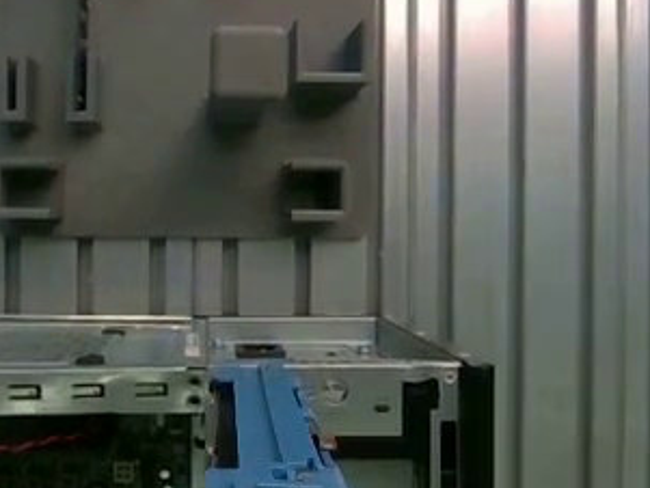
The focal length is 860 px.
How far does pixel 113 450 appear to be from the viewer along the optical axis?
0.44 meters

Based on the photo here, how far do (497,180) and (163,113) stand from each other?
0.19m

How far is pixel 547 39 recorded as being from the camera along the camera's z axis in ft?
1.61

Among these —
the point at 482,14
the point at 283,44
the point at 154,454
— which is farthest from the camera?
the point at 482,14

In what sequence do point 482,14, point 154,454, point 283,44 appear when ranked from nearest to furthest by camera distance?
point 283,44 → point 154,454 → point 482,14

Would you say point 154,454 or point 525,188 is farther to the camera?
point 525,188

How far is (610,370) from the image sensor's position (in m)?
0.50

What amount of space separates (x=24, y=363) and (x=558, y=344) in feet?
1.01

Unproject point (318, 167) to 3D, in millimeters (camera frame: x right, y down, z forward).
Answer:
(-4, -38, 427)

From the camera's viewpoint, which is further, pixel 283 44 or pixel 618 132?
pixel 618 132

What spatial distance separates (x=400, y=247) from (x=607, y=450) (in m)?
0.16

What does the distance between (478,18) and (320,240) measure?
0.15 metres

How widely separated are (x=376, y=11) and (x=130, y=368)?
266 millimetres

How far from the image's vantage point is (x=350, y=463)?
320 mm

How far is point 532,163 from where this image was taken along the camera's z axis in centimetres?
49.0

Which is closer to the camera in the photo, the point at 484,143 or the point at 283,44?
the point at 283,44

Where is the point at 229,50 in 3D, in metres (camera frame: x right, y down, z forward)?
(-0.036, -0.074, 0.321)

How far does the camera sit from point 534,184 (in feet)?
1.61

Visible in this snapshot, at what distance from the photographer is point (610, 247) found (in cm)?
49.7

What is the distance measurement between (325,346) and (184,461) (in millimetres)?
97

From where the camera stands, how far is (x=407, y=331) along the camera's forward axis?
1.309ft

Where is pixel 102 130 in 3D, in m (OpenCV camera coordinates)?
(-0.119, -0.061, 0.446)

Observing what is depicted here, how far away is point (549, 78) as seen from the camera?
0.49 meters
